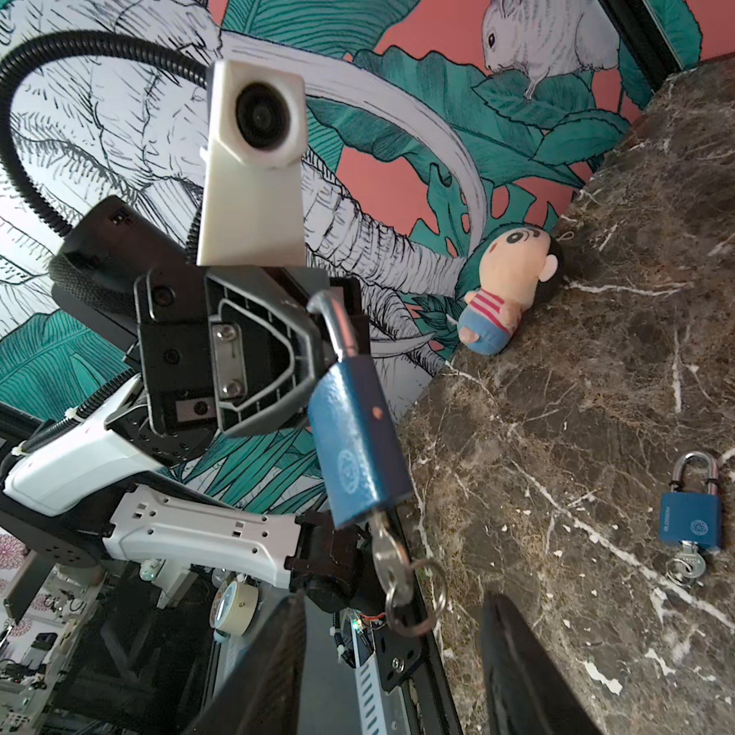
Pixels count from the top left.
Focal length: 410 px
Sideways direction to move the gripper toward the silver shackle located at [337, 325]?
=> left
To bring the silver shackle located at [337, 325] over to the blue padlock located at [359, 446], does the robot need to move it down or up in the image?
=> down
